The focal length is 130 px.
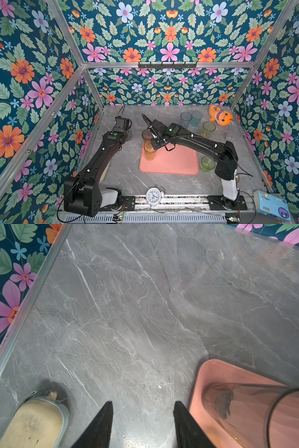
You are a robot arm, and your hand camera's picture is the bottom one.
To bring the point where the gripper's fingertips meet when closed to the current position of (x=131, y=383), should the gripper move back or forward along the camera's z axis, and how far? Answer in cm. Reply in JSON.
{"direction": "forward", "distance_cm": 14.7}

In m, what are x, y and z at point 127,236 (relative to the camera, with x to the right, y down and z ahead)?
(-0.054, -0.231, 0.310)

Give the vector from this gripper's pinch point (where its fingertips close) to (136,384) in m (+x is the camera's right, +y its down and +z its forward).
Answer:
(-0.023, 0.037, 0.147)

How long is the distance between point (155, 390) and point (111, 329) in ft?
0.47

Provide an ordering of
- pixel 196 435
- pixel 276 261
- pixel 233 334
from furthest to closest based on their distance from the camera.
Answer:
pixel 276 261
pixel 233 334
pixel 196 435

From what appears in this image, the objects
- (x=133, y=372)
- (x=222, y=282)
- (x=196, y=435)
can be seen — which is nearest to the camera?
(x=196, y=435)

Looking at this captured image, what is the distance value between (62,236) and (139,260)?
0.21 m

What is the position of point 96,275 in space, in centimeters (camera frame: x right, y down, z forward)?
(-12.0, -13.1, 28.4)

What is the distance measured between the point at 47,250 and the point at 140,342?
1.179 feet

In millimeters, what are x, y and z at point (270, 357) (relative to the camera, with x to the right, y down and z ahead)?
(256, 43, 272)

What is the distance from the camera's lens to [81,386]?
9.22 inches

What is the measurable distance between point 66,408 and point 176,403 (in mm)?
215

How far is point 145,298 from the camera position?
0.28 meters

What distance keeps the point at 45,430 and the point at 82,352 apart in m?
0.12

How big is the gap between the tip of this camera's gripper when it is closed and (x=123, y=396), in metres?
0.16

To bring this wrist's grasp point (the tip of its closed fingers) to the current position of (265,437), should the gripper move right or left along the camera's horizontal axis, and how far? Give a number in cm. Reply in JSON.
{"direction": "right", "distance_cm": 9.7}

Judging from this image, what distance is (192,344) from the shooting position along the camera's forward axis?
26.6cm

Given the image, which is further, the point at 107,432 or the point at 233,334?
the point at 233,334

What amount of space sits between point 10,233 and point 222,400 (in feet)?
1.62

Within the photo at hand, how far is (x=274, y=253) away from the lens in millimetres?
329

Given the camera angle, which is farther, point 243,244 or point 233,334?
point 243,244

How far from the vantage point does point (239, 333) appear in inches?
10.95

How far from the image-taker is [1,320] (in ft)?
0.91

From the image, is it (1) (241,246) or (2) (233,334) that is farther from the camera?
(1) (241,246)

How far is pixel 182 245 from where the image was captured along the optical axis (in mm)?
315

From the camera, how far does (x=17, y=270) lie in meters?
0.28

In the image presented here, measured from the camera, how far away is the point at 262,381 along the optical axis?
9.96 inches
